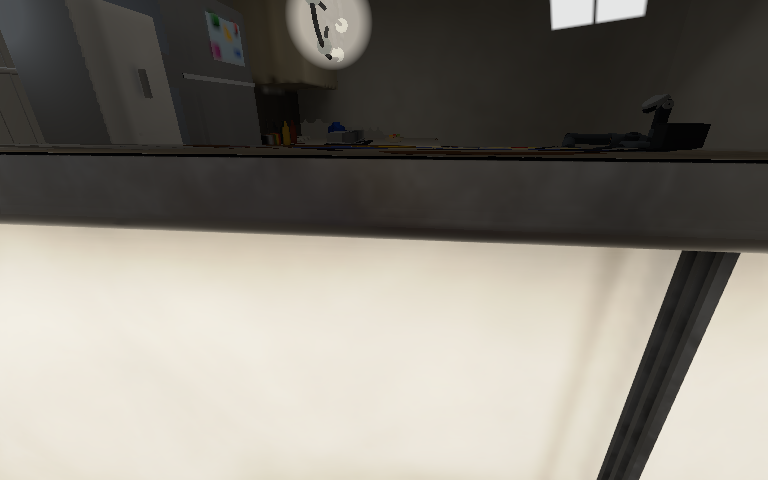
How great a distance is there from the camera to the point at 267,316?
1.381 feet

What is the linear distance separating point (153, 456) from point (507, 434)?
2.050 ft

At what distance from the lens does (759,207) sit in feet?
0.598

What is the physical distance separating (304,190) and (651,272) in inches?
14.58

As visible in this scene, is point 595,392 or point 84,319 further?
point 84,319

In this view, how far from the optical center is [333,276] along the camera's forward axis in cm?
38.5

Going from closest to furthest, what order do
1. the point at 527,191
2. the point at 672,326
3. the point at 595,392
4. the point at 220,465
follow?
the point at 527,191 < the point at 672,326 < the point at 595,392 < the point at 220,465

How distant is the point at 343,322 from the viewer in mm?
410

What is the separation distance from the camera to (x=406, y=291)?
15.03 inches

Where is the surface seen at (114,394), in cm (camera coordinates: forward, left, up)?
(52.1, 44.6, -25.6)

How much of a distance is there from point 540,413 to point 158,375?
1.871 feet

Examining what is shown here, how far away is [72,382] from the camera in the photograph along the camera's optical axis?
1.709 ft

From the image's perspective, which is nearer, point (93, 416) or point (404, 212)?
point (404, 212)

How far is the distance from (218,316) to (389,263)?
9.95 inches

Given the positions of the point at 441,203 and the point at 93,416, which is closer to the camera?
the point at 441,203

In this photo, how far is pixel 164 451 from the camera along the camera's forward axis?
56.7cm

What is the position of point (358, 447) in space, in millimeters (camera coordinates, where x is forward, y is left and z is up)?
(503, 41, -332)

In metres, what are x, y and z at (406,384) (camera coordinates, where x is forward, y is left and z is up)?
(0.440, -0.031, -0.202)

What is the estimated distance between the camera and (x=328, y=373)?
0.448 meters

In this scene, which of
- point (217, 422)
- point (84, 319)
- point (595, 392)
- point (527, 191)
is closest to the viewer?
point (527, 191)

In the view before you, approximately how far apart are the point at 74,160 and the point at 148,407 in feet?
1.590

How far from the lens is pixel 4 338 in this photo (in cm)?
49.8

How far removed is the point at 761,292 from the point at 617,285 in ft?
0.466
